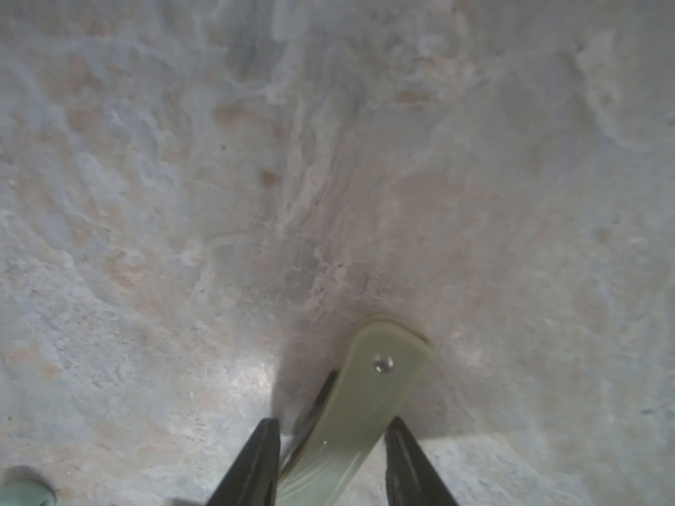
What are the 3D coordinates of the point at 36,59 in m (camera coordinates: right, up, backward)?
(-0.081, 0.049, -0.076)

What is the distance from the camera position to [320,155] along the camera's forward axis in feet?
0.253

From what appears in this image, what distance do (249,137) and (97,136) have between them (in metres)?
0.045

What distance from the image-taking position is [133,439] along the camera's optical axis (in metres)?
0.107

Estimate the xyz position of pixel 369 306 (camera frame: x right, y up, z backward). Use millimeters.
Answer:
(10, -15, -86)

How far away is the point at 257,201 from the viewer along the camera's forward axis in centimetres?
8.1

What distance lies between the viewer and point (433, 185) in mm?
77

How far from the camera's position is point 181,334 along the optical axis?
94mm

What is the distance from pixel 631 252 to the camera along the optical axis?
0.077 meters

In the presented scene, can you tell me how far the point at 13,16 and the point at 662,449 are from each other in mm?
220

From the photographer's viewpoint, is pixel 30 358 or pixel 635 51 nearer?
pixel 635 51

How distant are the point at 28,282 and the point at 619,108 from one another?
7.04 inches

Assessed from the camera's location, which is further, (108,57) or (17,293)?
(17,293)

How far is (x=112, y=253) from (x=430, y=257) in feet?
0.324

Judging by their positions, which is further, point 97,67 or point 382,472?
point 382,472

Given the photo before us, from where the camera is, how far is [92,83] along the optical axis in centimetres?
7.7

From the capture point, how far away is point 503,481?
9.8 cm

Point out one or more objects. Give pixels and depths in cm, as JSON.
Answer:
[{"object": "olive-green fruit knife", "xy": [374, 380], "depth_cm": 8.4}]
